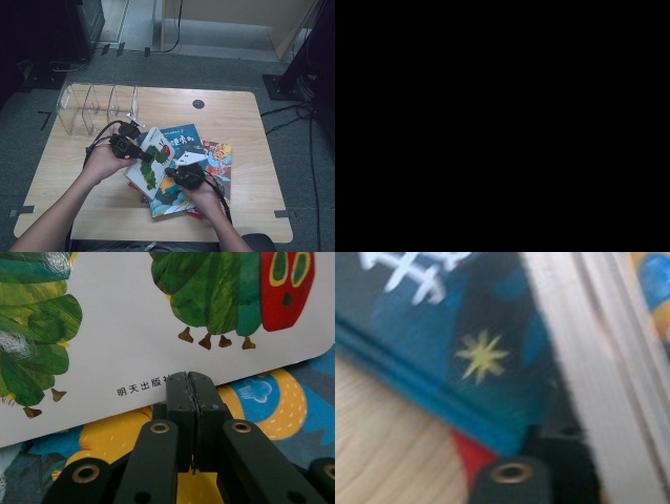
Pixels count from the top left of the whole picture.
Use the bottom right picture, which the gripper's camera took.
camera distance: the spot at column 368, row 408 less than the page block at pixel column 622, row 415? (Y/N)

N.

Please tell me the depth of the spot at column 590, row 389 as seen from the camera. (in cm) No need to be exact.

8 centimeters.

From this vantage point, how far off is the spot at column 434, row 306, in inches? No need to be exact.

7 inches.

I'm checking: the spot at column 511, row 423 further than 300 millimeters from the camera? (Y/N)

N.

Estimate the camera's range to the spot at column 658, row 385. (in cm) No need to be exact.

8 centimeters.

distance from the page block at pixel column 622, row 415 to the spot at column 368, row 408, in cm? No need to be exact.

13 centimeters.

